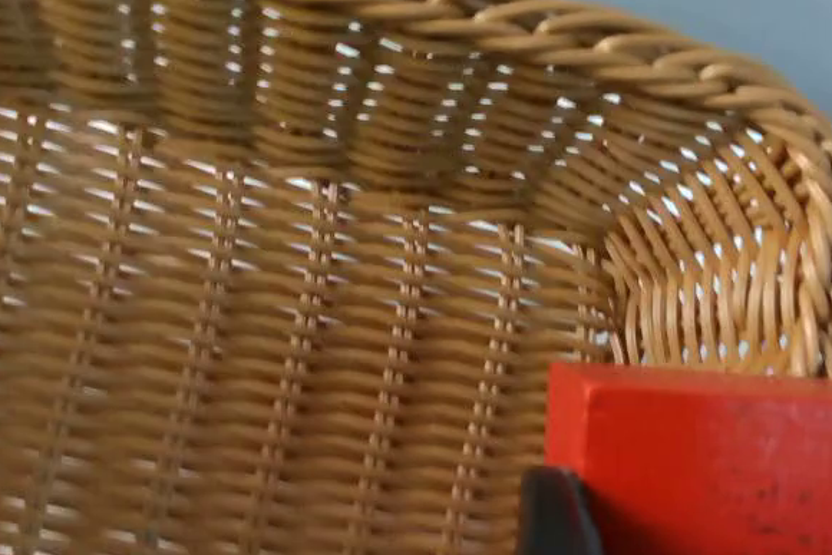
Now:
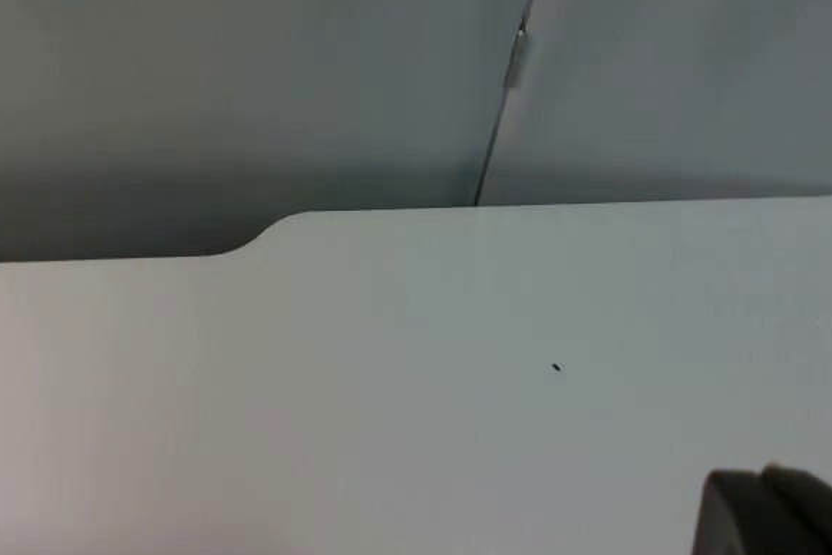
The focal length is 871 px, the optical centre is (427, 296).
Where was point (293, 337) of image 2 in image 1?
out of view
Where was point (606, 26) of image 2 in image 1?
out of view
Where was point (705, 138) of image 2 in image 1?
out of view
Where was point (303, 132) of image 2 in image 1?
out of view
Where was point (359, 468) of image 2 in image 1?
out of view
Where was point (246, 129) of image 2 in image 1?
out of view
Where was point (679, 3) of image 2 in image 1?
out of view
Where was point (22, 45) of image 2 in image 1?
out of view
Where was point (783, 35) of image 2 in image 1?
out of view
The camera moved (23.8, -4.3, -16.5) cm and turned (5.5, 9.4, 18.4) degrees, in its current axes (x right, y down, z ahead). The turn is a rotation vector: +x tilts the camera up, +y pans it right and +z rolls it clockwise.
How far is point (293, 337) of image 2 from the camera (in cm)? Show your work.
Same point in image 1: out of view, so can't triangulate
Depth by eye ≈ 53.0 cm
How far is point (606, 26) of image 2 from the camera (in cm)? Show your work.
Same point in image 1: out of view, so can't triangulate
Depth by eye ≈ 48.2 cm
